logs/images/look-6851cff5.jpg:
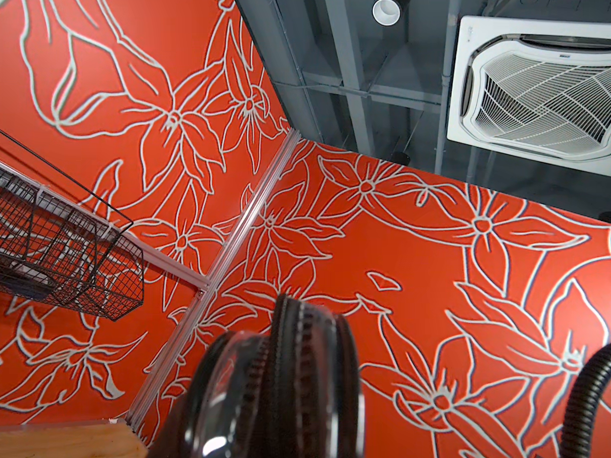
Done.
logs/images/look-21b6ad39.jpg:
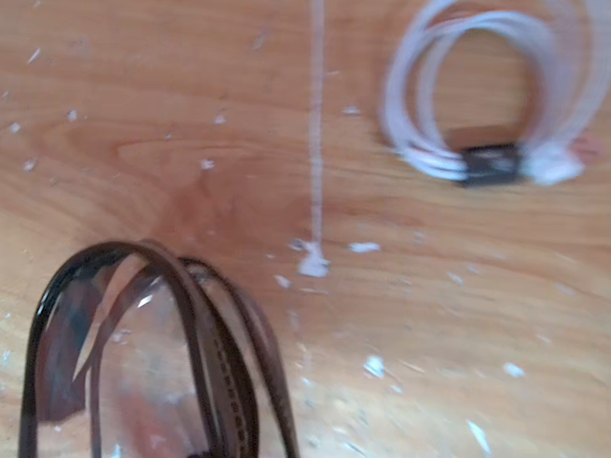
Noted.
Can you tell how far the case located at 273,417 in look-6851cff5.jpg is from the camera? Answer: 3.1 inches.
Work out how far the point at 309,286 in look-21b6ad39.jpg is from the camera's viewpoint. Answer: 6.7 inches.
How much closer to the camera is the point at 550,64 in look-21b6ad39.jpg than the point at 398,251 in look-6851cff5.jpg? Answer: 27.7 inches.
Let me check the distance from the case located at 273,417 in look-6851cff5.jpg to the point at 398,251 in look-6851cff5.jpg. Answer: 33.3 inches.
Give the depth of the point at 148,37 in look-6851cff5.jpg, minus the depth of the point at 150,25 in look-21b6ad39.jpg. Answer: 15.9 inches.
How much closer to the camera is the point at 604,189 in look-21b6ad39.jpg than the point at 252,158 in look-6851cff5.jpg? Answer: 31.2 inches.
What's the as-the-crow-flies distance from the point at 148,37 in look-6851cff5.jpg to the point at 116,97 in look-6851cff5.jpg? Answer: 4.8 inches.
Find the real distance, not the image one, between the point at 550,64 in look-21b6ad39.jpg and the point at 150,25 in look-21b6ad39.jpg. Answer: 6.4 inches.
